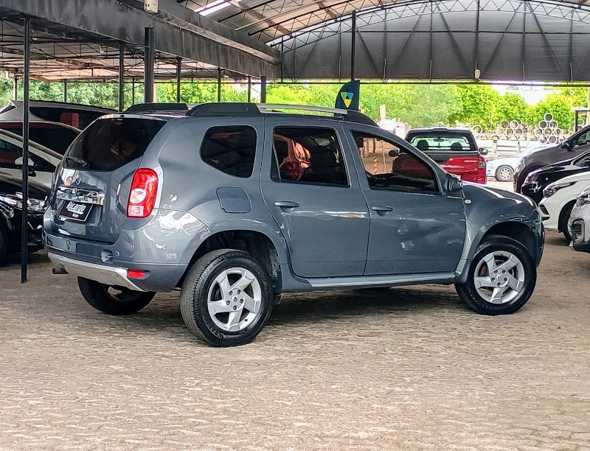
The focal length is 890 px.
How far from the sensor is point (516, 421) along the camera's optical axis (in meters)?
4.97

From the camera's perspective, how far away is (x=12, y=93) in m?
57.1

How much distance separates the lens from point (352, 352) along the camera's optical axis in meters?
6.61

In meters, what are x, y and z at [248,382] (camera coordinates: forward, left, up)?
(5.74, 0.30, -1.01)

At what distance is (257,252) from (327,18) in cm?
2854

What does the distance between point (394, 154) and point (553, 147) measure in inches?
493

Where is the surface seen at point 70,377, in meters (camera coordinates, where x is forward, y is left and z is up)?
(5.77, 1.45, -0.99)

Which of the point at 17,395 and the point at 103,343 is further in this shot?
the point at 103,343

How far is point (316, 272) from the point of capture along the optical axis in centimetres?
715

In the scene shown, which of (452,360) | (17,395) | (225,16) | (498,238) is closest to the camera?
(17,395)

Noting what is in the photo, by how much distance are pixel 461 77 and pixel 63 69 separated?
1488 centimetres

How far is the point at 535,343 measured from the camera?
7.03 metres

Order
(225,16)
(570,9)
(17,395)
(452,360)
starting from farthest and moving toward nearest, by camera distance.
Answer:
1. (570,9)
2. (225,16)
3. (452,360)
4. (17,395)

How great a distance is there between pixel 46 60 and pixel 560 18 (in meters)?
19.1

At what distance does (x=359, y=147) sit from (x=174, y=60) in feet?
56.3

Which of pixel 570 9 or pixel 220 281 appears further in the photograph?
pixel 570 9

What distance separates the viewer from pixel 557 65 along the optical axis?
1341 inches

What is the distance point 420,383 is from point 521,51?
30.5 meters

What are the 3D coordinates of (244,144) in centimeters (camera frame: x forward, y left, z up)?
(698, 40, 63)

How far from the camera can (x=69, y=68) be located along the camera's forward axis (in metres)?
31.5

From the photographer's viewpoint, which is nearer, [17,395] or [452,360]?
[17,395]

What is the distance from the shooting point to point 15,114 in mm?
17109

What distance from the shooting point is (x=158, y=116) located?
6.83m
